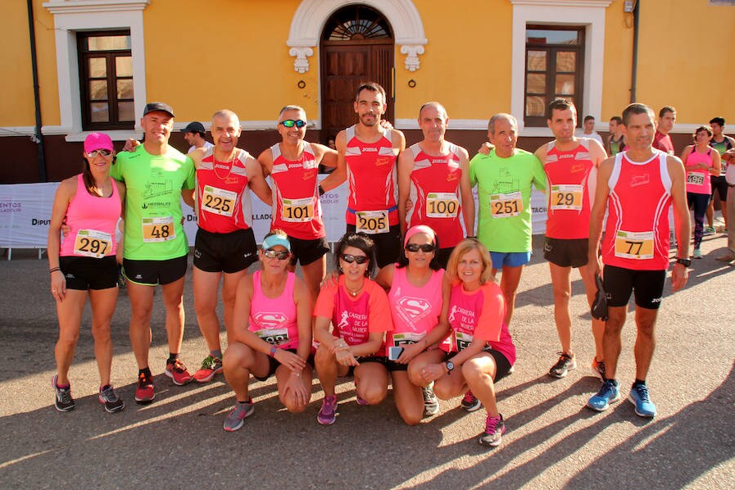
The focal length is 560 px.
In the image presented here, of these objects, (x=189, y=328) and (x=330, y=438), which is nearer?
(x=330, y=438)

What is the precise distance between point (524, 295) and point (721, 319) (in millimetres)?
1880

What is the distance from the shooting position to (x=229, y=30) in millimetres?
10682

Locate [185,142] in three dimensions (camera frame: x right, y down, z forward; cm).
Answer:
(-361, -204, 1111)

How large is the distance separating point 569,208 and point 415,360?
5.51 ft

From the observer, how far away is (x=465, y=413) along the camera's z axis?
11.9ft

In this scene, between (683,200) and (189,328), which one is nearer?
(683,200)

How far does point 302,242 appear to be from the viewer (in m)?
4.27

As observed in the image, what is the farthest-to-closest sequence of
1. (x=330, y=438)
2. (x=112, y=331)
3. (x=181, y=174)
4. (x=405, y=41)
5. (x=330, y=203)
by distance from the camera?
(x=405, y=41), (x=330, y=203), (x=112, y=331), (x=181, y=174), (x=330, y=438)

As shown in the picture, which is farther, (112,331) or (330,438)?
(112,331)

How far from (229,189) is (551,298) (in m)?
3.80

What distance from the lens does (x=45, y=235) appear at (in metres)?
8.76

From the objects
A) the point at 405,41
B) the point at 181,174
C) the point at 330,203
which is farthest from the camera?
the point at 405,41

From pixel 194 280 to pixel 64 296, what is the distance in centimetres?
90

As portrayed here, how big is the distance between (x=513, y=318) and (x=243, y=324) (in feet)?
9.49

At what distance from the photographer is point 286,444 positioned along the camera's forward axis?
3.25 m

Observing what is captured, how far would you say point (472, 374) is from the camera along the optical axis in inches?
128

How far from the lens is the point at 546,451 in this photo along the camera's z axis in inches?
123

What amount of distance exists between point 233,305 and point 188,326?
137 cm

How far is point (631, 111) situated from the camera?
11.7ft

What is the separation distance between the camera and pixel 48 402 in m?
3.80

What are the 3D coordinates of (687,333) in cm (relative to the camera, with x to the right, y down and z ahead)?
(281, 78, 493)

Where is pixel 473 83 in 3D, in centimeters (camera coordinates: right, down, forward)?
(202, -307, 1067)
